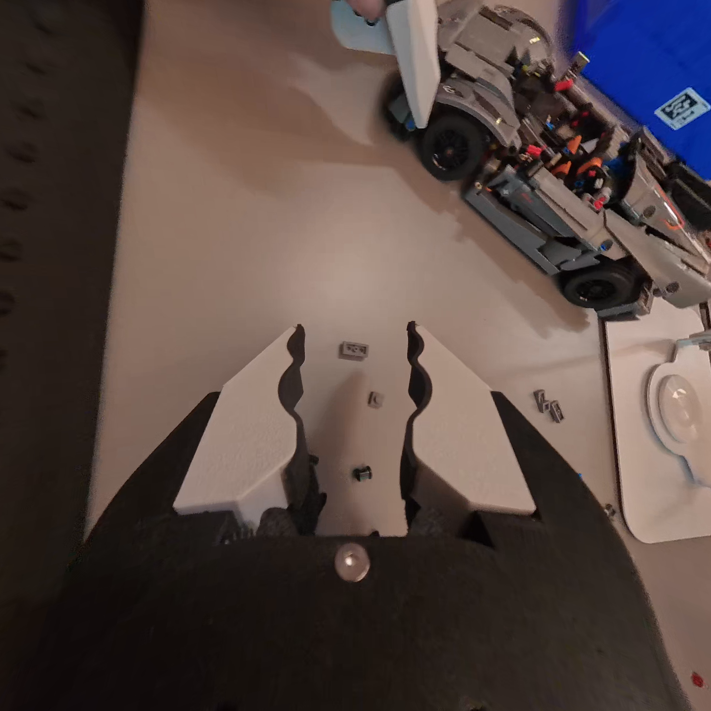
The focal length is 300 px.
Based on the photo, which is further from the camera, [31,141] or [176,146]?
[176,146]

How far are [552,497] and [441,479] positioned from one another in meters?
0.023

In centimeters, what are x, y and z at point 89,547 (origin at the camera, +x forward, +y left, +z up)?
(5.4, 4.9, -3.5)

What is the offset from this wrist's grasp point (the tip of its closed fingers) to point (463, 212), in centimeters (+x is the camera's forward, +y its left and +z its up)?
(8.2, -8.4, 9.7)

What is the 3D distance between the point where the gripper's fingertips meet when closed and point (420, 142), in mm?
174

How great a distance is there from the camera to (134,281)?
14.7 centimetres

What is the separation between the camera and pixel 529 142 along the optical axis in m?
0.208

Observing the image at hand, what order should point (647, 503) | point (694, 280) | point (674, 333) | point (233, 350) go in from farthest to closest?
point (674, 333) > point (647, 503) > point (694, 280) > point (233, 350)

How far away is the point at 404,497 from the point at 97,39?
281 millimetres

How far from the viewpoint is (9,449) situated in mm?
107

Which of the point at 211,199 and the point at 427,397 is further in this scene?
the point at 211,199

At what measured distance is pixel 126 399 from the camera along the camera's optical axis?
139mm

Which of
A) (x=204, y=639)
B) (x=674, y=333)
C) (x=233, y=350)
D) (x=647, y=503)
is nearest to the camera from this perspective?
(x=204, y=639)

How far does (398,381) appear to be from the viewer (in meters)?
0.191

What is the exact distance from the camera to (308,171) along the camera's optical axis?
0.626 feet

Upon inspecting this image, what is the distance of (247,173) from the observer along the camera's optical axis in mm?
176

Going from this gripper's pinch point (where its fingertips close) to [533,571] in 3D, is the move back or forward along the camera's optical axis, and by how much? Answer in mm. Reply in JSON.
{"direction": "back", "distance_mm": 101}

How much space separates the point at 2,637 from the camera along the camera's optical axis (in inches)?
3.92

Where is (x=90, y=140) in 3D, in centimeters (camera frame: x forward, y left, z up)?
(13.3, 11.8, 9.6)

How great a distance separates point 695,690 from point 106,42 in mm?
586

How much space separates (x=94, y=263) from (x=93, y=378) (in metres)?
0.051

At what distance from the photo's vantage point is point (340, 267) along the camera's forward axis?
0.619 ft

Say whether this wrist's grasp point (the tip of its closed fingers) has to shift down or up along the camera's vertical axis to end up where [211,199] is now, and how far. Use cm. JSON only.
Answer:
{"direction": "up", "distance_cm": 7.2}

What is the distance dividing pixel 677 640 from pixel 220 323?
0.427m

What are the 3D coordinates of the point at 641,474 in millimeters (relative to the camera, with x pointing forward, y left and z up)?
(255, -245, -102)

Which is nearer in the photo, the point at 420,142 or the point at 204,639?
the point at 204,639

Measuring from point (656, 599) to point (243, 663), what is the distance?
1.204ft
